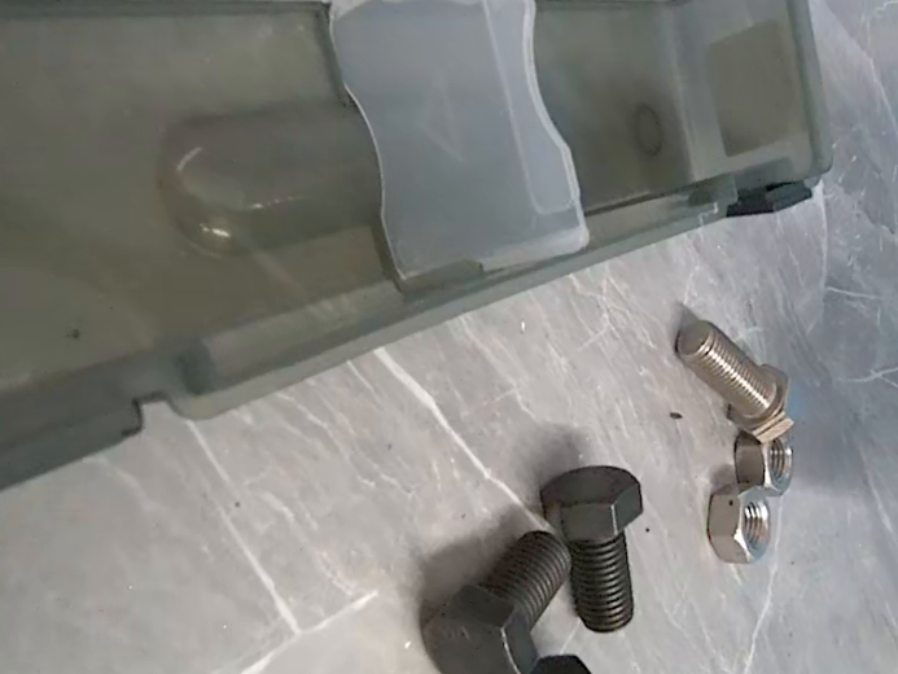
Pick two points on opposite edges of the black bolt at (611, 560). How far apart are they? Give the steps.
Physical size ≈ 4.2 cm
Edge pixels: (581, 468), (631, 618)
Apparent size = √((631 - 581)² + (618 - 468)²) = 158 px
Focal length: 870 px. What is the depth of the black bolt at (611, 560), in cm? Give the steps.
Depth = focal length · physical size / apparent size = 870 · 4.2 / 158 = 23.1 cm
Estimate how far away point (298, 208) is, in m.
0.183
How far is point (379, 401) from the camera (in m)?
0.199
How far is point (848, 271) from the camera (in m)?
0.415
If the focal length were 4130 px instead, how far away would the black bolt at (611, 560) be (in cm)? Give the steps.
Depth = focal length · physical size / apparent size = 4130 · 4.2 / 158 = 109.8 cm
